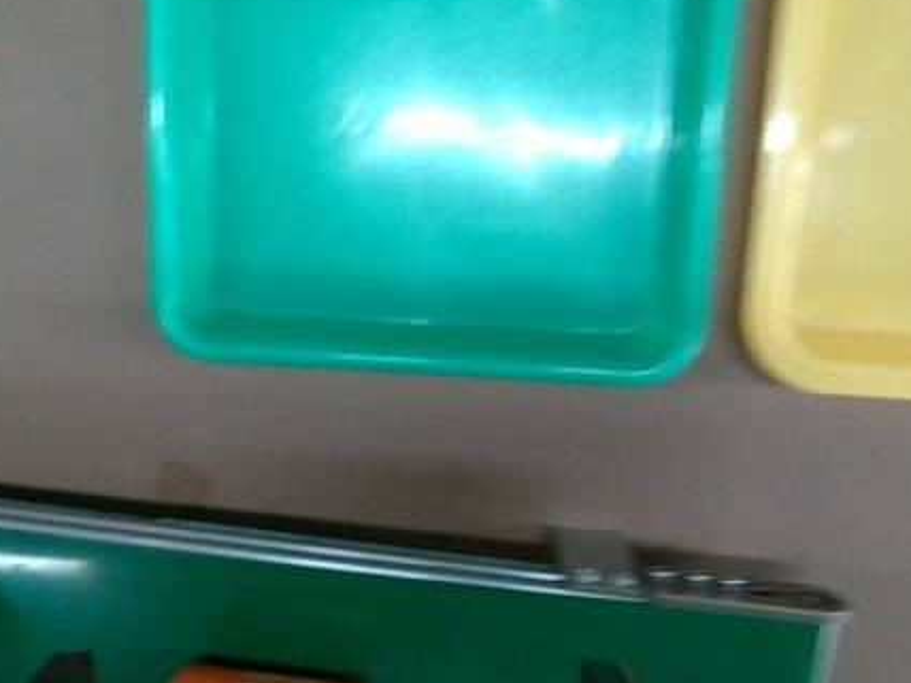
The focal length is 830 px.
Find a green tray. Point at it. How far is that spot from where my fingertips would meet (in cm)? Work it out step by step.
Where the fingertips would meet: pixel (345, 679), depth ≈ 16.4 cm
Green tray: pixel (439, 84), depth ≈ 37.1 cm
Forward = object depth - fingertip depth = 37.1 - 16.4 = 20.7 cm
Right of the fingertips ≈ 2.9 cm
Down from the fingertips ≈ -19.4 cm
Distance = sqrt(forward^2 + right^2 + down^2) = sqrt(20.7^2 + 2.9^2 + (-19.4)^2) = 28.5 cm
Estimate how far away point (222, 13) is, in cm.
37.7
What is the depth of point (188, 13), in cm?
37.1
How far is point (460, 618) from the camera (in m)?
0.349
